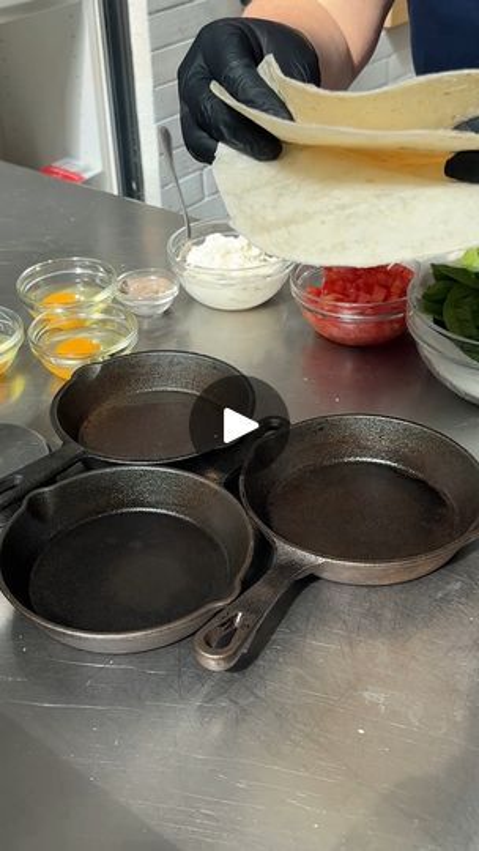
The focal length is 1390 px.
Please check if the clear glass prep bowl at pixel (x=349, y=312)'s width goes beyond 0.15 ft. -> yep
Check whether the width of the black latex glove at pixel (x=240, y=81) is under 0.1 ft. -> nope
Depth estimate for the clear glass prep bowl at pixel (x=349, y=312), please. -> 4.0 ft
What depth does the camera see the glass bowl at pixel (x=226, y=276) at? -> 4.1 ft
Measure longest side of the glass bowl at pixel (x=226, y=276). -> 0.3 ft
